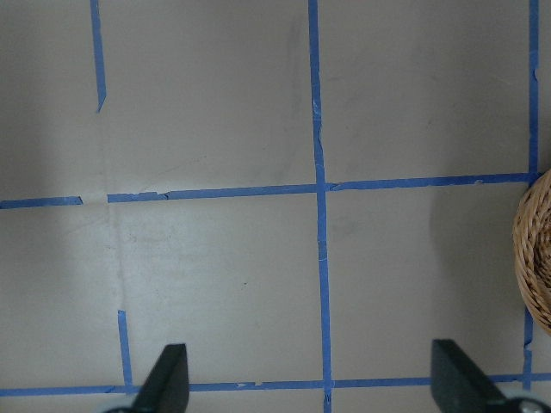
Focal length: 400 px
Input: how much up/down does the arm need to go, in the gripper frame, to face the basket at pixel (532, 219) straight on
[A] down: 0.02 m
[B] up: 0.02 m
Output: [B]
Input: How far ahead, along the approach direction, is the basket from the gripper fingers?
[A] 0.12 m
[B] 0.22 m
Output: [B]
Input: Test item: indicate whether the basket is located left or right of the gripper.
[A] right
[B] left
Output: [A]
